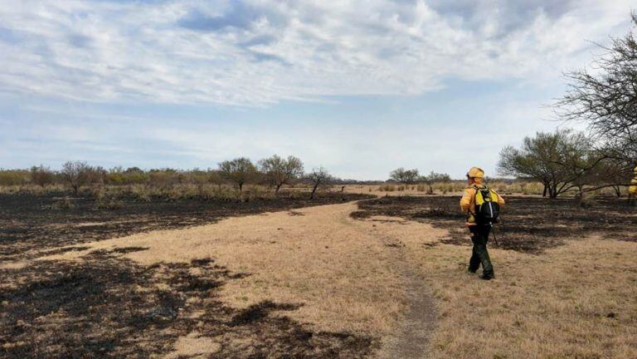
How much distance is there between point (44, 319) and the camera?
6.23 metres

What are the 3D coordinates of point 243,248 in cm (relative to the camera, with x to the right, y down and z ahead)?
(-232, 214, 1205)

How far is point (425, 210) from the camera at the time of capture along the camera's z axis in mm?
24578

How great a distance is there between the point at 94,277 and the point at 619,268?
12000 mm

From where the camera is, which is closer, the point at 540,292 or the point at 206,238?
the point at 540,292

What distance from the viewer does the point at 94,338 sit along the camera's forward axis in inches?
215

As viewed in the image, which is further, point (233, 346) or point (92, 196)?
point (92, 196)

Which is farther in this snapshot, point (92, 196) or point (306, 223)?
point (92, 196)

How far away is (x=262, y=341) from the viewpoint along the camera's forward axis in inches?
210

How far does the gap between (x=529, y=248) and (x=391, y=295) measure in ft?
21.1

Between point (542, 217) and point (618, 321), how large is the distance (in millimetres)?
15730

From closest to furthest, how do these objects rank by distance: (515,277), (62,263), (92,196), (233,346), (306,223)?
(233,346), (515,277), (62,263), (306,223), (92,196)

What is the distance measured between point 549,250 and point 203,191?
105ft

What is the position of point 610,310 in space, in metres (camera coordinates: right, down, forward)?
(4.66, 2.08, 6.20)

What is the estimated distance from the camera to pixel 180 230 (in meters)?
15.7

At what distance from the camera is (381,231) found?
628 inches

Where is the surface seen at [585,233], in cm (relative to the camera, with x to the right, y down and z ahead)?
(958, 195, 1399)

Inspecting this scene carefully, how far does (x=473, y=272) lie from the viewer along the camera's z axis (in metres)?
8.88

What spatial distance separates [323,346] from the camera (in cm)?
520

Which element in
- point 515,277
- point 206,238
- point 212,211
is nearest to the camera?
point 515,277

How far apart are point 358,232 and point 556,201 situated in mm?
22619

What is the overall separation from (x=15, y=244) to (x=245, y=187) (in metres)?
32.6

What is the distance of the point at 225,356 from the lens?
4902 mm
